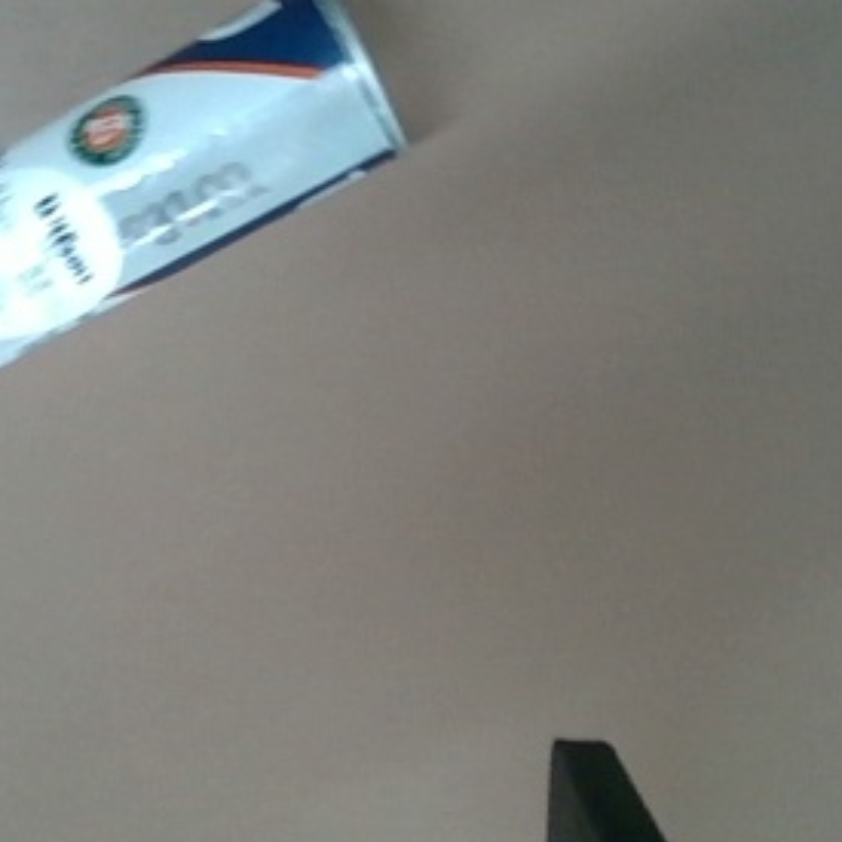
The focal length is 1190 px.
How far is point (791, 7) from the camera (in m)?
0.471
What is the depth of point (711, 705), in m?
0.553
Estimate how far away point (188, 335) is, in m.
0.511
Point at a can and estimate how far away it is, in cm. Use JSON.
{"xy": [267, 114], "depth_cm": 41.3}
